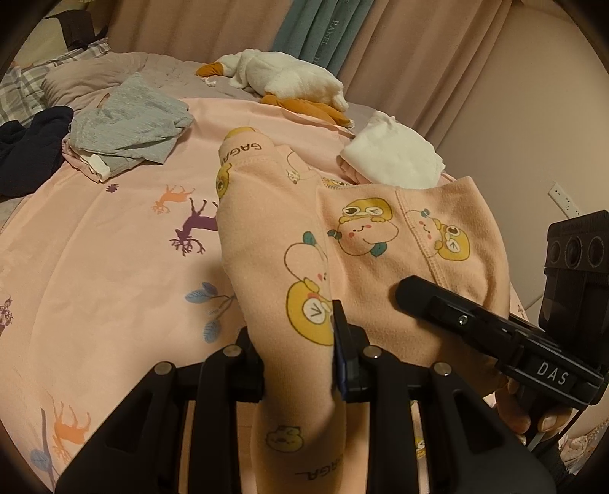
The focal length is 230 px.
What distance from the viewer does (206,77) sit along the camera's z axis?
64.1 centimetres

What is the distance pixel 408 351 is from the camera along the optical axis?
0.11m

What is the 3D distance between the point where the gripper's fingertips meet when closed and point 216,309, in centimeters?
15.1

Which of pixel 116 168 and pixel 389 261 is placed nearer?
pixel 389 261

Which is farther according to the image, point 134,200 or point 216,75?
point 216,75

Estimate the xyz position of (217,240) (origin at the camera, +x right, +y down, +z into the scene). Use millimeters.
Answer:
(-121, -11, 307)

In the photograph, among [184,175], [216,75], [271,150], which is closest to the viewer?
[271,150]

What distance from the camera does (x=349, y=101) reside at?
1123 mm

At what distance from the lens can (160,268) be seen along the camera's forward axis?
245mm

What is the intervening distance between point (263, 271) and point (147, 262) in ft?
0.78

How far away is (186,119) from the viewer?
0.39m

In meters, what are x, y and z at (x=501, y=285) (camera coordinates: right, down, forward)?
(0.108, 0.020, 0.094)

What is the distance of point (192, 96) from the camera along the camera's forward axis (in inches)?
20.32

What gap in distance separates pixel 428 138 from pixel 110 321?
5.902 ft

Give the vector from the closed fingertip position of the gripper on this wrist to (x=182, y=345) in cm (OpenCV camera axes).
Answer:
(-12.3, 6.2, 6.7)

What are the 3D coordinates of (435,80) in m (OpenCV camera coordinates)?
(0.822, -1.067, 1.021)

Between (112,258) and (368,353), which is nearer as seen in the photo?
(368,353)

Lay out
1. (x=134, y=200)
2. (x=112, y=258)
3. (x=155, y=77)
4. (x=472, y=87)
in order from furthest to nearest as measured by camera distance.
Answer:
(x=472, y=87) → (x=155, y=77) → (x=134, y=200) → (x=112, y=258)

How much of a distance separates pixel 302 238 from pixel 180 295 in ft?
0.66

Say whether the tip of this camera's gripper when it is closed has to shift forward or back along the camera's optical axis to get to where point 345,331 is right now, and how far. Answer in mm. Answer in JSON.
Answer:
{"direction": "back", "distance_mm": 43}

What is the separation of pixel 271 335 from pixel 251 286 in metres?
0.02

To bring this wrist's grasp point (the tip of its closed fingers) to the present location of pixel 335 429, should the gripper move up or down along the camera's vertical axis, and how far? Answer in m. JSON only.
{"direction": "down", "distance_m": 0.032}

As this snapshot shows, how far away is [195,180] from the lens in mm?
372

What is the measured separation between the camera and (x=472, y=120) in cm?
109.1

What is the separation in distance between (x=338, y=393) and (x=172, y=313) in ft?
0.69

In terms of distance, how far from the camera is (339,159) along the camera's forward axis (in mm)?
541

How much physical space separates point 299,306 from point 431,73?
1639 millimetres
